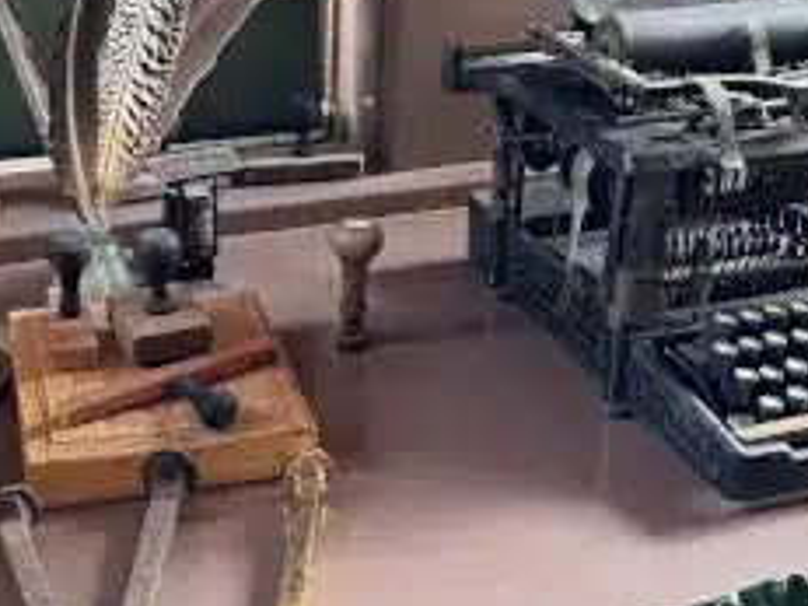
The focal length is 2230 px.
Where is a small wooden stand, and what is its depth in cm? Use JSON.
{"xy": [152, 425], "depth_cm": 142.2}
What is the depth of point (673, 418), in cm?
147.9
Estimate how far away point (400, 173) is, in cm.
182.9
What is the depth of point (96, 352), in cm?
146.3
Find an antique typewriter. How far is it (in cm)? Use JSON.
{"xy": [746, 218], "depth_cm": 154.6}
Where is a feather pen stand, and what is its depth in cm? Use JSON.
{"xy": [127, 40], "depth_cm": 143.3}
